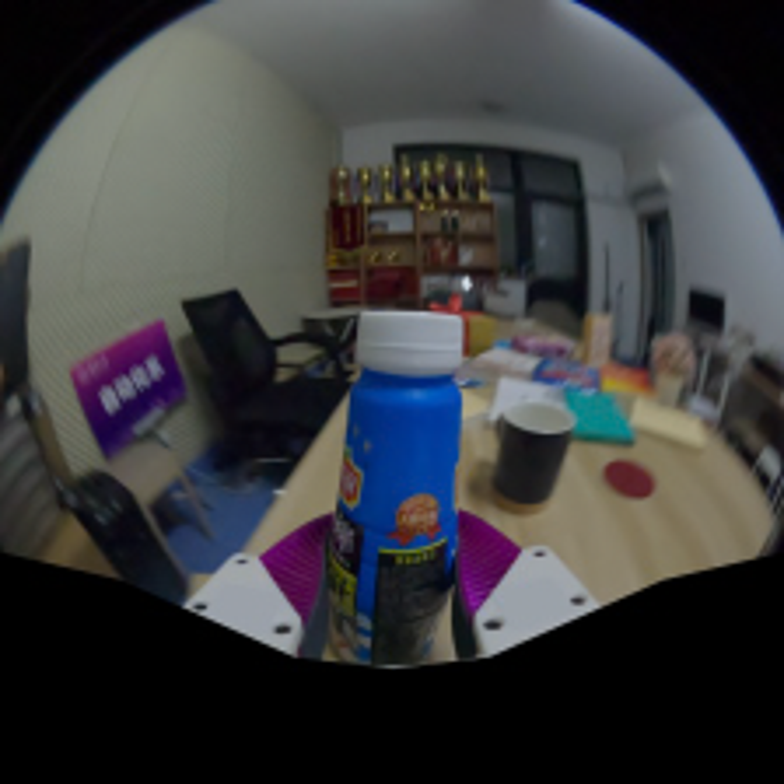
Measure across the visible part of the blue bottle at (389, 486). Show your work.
Actual size: about 3.5 cm
Edge pixels: (341, 479), (451, 497)
Size in the image = sqrt((451 - 341)^2 + (497 - 479)^2) = 111 px
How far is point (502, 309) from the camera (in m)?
2.917
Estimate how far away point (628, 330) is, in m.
3.088
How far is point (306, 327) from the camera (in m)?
2.661
